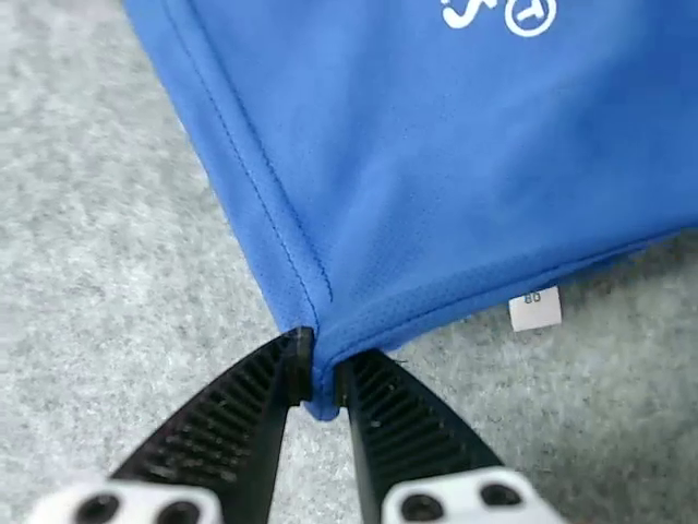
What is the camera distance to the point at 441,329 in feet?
0.480

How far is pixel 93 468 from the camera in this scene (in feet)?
0.582

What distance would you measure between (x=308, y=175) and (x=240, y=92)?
30 mm

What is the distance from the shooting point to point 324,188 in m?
0.135

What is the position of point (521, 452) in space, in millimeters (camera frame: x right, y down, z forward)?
(54, 57, 147)

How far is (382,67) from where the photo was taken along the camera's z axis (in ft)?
0.427

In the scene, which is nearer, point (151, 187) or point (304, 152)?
point (304, 152)

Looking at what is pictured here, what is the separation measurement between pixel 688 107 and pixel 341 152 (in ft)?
0.282

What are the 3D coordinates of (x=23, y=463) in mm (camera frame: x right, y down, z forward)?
(-116, 76, 183)

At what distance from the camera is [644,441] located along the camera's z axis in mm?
141

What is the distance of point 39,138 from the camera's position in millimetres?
161

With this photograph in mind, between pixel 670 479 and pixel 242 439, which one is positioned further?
pixel 670 479

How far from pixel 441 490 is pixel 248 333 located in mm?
95

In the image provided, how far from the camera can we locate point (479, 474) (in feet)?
0.254

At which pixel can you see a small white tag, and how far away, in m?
(534, 309), 0.140 m

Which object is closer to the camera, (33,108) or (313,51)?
(313,51)

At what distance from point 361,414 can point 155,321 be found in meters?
0.093

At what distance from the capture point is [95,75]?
154 mm
